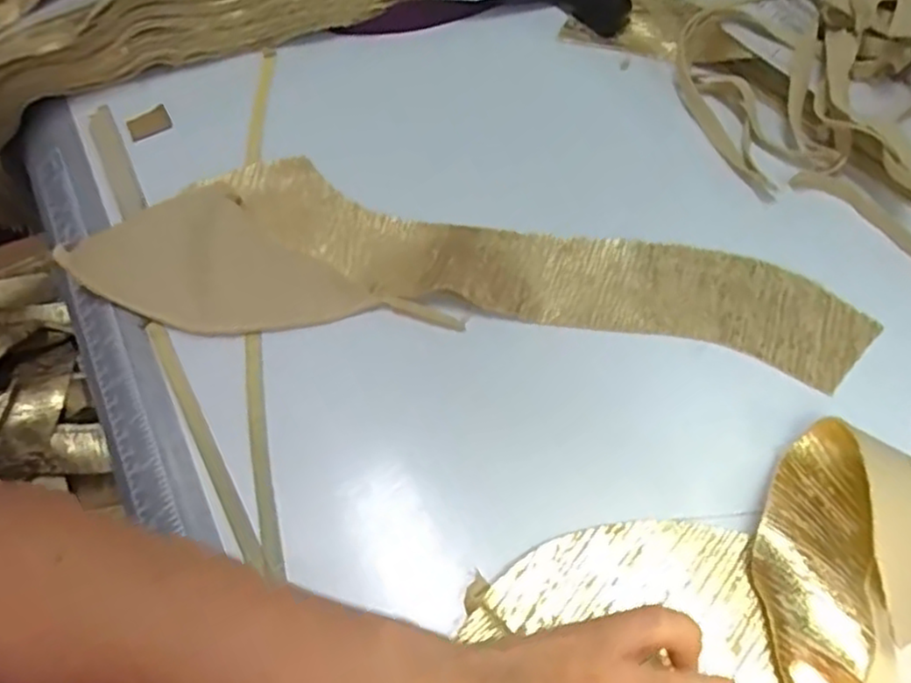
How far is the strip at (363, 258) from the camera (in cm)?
36.5
